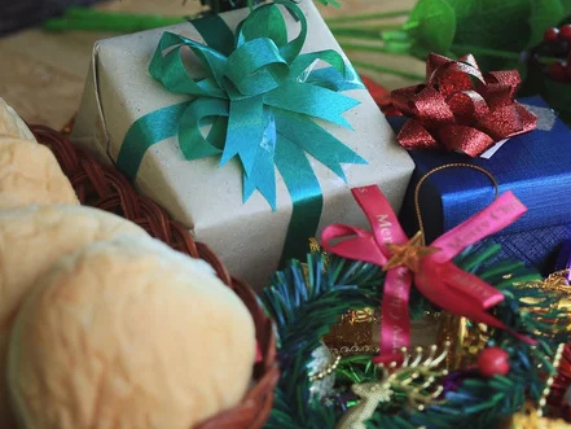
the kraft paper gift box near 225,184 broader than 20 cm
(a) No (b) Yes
(a)
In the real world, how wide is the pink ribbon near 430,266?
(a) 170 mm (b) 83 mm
(b)
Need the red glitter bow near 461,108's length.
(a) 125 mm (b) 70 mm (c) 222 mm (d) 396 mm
(b)
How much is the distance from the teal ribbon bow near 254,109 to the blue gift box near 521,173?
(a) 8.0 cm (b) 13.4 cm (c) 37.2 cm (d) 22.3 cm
(b)
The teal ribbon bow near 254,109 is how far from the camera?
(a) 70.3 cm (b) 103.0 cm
(a)
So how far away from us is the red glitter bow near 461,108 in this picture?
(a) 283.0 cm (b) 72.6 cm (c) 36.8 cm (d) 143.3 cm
(b)
